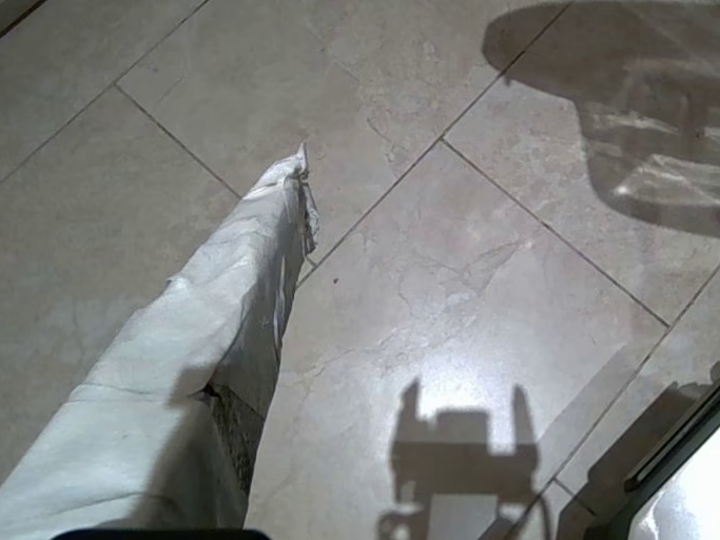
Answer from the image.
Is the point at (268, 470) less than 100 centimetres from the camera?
Yes

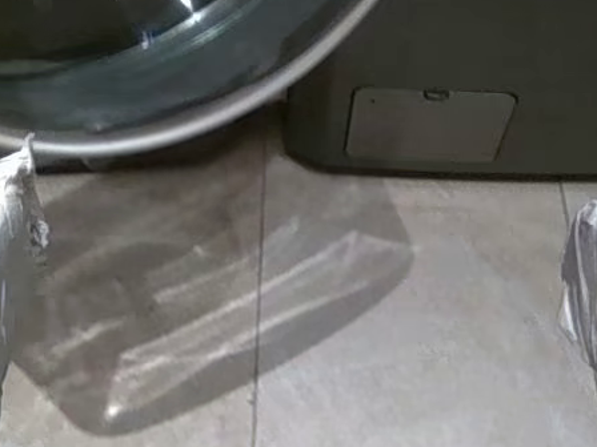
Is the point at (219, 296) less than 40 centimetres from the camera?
No

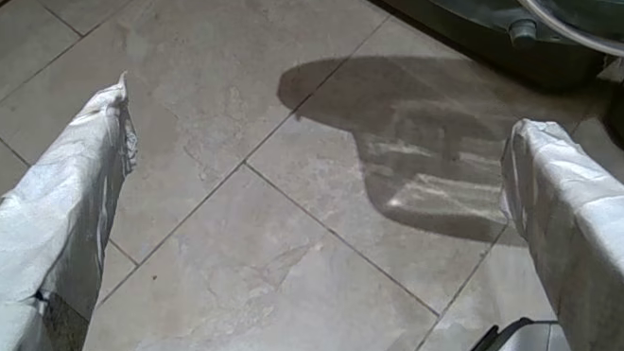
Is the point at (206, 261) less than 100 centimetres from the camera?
Yes

